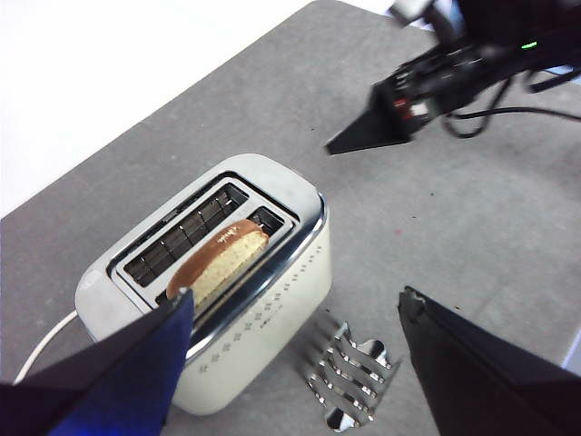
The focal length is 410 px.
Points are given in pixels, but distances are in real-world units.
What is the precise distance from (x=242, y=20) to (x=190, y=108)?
237 mm

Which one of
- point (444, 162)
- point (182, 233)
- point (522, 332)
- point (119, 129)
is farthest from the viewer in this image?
point (119, 129)

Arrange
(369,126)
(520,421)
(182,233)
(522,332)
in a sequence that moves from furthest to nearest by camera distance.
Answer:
(522,332)
(182,233)
(369,126)
(520,421)

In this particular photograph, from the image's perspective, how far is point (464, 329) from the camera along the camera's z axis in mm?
100

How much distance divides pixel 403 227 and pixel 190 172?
36.7 cm

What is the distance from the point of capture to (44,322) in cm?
57.8

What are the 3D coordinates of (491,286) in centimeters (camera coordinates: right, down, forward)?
(25.3, 8.9, 54.1)

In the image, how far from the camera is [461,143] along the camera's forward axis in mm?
691

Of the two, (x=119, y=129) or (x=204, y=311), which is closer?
(x=204, y=311)

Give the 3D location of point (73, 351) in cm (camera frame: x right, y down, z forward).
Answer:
(-29.8, 17.6, 55.1)

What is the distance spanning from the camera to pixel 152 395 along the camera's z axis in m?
0.101

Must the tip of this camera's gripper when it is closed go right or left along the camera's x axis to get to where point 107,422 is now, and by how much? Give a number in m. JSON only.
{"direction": "left", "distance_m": 0.038}

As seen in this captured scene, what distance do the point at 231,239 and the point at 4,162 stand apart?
520 mm

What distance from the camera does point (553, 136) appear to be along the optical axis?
26.68 inches

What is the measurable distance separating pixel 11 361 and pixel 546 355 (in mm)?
679

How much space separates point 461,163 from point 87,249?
60.4 cm

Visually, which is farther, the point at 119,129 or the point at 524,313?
the point at 119,129

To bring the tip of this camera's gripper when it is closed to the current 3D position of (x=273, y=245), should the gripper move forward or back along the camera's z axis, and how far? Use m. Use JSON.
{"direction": "forward", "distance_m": 0.265}

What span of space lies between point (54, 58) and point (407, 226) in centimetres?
59.1

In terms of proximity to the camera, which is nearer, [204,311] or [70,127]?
[204,311]

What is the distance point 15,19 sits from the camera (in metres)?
0.565

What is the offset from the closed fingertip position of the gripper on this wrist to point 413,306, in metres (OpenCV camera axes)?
(0.033, -0.002, -0.014)

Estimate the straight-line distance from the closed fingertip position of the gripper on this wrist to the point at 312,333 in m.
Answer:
0.415

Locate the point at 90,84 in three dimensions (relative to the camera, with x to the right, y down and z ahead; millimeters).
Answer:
(-347, -226, 695)

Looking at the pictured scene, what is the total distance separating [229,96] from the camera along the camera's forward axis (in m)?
0.824

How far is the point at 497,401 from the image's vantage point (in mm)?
81

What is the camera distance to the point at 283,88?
82.3 cm
